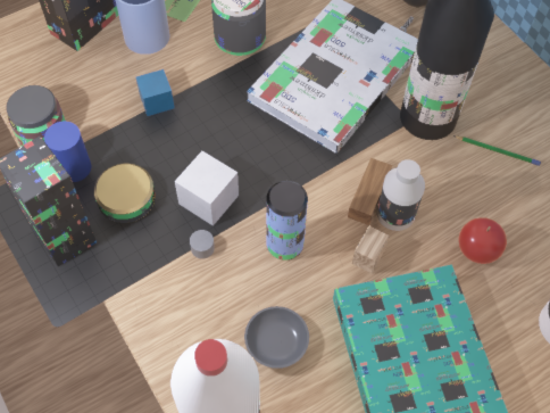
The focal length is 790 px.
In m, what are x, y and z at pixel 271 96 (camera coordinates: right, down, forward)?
(-0.006, -0.171, 1.225)

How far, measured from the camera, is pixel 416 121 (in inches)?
46.77

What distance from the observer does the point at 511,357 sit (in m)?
1.046

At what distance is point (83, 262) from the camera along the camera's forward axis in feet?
3.631

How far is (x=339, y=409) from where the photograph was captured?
1009 millimetres

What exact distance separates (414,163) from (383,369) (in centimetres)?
27.0

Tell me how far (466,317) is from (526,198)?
0.236m

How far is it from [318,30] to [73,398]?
1.074m

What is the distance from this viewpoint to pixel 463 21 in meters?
1.002

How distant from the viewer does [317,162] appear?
119.3 centimetres

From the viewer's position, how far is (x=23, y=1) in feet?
8.107

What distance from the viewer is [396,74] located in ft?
4.099

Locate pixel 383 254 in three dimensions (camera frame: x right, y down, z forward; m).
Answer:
(0.152, 0.067, 1.118)

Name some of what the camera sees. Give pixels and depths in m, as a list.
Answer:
- block (369, 249): 1.075 m
- box (48, 199): 0.972 m
